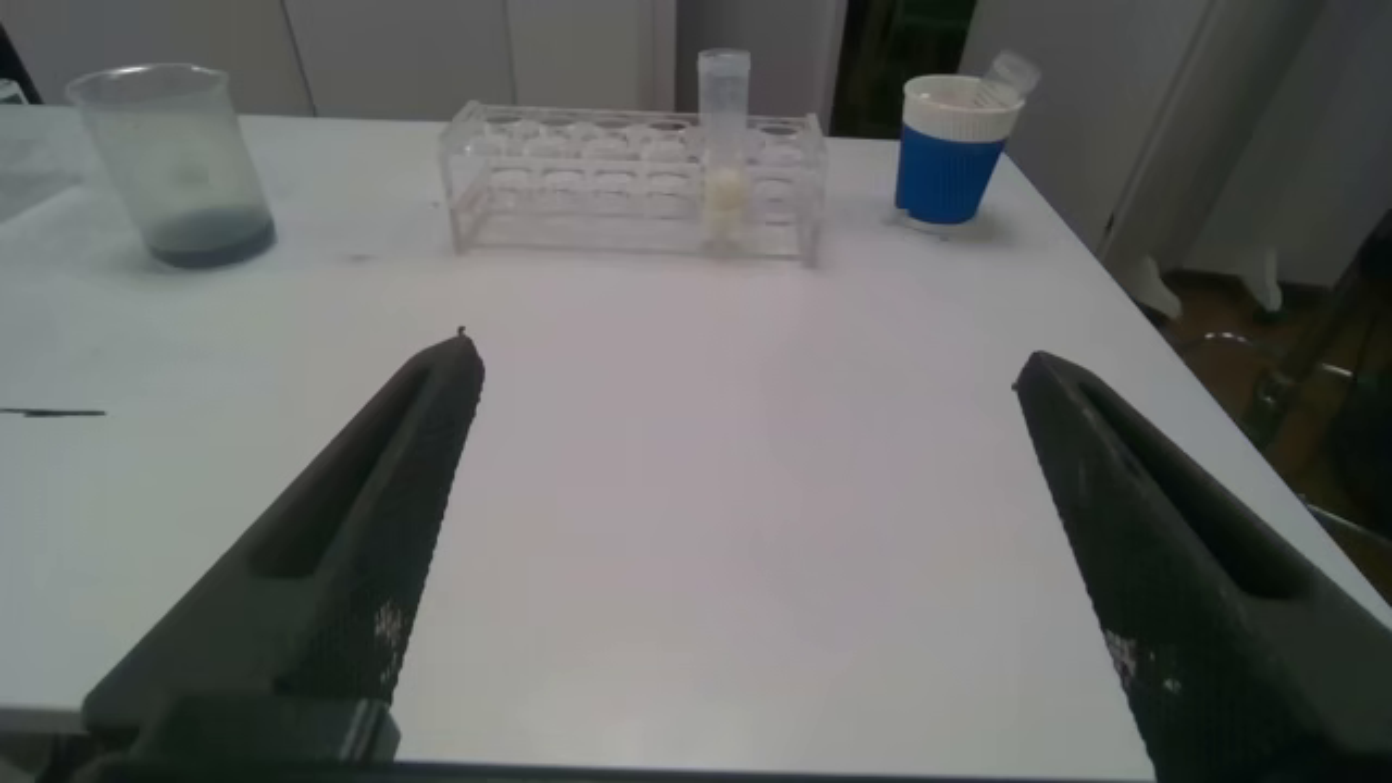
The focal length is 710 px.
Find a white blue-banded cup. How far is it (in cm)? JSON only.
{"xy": [953, 133], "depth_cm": 45.2}
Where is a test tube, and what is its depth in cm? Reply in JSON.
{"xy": [723, 64], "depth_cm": 40.6}
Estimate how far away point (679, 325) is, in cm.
40.4
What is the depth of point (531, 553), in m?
0.28
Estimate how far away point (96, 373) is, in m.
0.36
